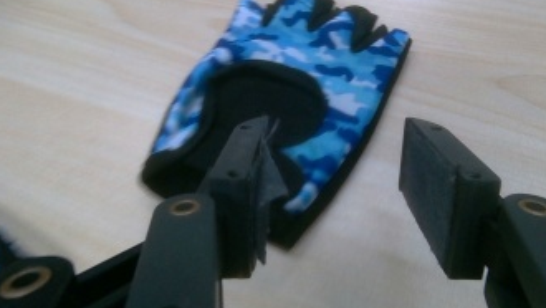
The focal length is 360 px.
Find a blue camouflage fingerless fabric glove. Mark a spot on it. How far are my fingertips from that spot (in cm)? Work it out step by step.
Where the fingertips would meet: at (332, 141), depth ≈ 11.2 cm
Blue camouflage fingerless fabric glove: at (300, 67), depth ≈ 16.1 cm
Forward = object depth − fingertip depth = 16.1 − 11.2 = 4.9 cm
Right of the fingertips ≈ -1.0 cm
Down from the fingertips ≈ -3.0 cm
Straight-line distance = √(forward² + right² + down²) = √(4.9² + (-1.0)² + (-3.0)²) = 5.8 cm
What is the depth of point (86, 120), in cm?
17.4
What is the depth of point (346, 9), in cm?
17.6
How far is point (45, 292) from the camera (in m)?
0.051
